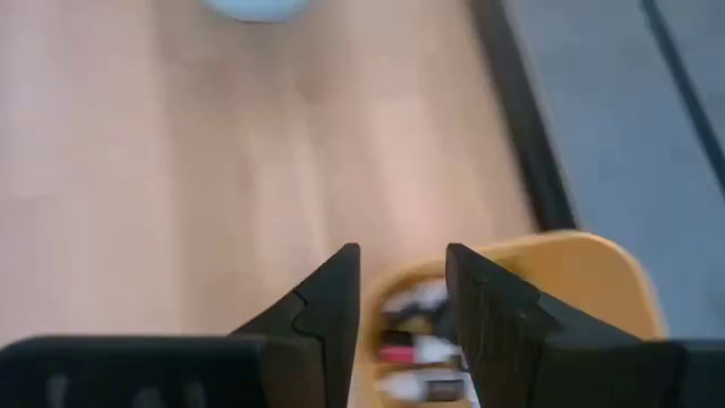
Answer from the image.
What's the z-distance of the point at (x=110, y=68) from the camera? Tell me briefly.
I'd say 25.0 centimeters.
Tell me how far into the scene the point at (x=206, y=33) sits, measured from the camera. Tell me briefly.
Roughly 26.3 centimeters from the viewpoint.
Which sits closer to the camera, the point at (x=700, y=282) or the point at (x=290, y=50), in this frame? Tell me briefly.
the point at (x=290, y=50)
